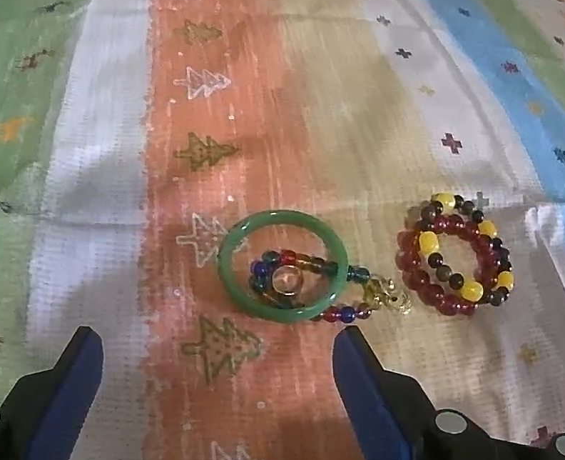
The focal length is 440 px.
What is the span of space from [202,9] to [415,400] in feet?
1.287

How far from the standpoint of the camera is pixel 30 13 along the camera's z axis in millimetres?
343

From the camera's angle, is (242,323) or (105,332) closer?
(105,332)

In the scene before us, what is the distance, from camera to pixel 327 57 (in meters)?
0.366

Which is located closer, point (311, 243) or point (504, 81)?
point (311, 243)

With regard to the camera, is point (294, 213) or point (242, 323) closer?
point (242, 323)

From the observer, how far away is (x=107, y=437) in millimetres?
183

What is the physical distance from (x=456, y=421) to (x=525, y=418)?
21.0 centimetres

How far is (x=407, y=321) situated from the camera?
0.828ft

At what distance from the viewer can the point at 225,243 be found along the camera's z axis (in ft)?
0.846

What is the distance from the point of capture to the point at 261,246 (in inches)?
10.32

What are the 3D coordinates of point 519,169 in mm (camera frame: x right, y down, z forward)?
(205, -50, 334)

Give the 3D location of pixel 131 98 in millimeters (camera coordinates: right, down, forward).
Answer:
(-110, -98, 302)

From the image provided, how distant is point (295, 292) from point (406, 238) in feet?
0.280

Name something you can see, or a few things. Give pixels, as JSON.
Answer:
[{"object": "green bangle", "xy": [282, 264]}]

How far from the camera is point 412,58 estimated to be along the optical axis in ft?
1.271

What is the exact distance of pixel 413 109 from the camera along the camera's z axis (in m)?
0.345

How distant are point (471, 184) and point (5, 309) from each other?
0.323m
